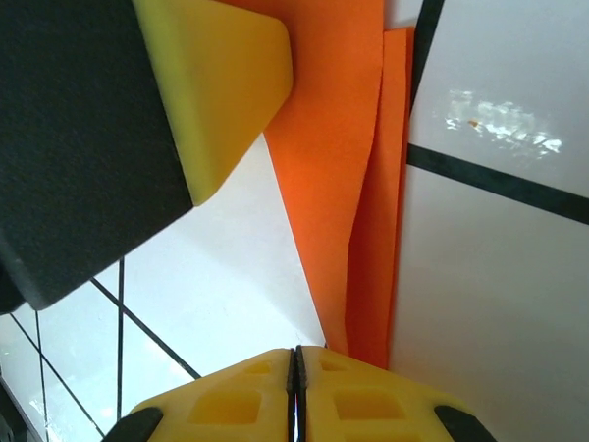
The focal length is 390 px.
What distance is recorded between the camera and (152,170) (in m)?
0.063

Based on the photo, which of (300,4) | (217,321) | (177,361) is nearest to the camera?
(300,4)

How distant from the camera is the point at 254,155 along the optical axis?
10.3 centimetres

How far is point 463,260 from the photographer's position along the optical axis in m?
0.075

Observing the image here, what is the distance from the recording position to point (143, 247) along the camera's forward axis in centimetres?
14.7

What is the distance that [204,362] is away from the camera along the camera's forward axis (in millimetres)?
137

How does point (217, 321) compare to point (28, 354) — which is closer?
point (217, 321)

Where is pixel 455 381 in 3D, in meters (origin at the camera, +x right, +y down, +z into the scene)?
(0.034, 0.034, 0.081)

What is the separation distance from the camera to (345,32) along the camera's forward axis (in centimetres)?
7.9

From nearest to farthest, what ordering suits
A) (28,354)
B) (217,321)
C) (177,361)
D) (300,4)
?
(300,4)
(217,321)
(177,361)
(28,354)

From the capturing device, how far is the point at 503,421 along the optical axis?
0.251 feet

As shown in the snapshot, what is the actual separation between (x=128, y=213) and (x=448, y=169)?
58mm

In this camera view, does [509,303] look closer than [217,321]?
Yes

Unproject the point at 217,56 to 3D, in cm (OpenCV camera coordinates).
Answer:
(-1.3, -2.7, 6.3)

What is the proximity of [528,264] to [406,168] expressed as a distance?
28 mm

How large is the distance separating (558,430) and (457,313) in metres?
0.026

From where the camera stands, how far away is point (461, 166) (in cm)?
7.2

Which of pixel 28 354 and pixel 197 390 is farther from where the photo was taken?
pixel 28 354

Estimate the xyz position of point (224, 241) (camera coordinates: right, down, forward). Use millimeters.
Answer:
(-21, 6, 118)

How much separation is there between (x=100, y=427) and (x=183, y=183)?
0.708 ft

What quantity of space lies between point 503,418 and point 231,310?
0.255 feet

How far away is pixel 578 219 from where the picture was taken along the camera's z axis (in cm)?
6.3

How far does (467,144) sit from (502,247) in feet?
0.064
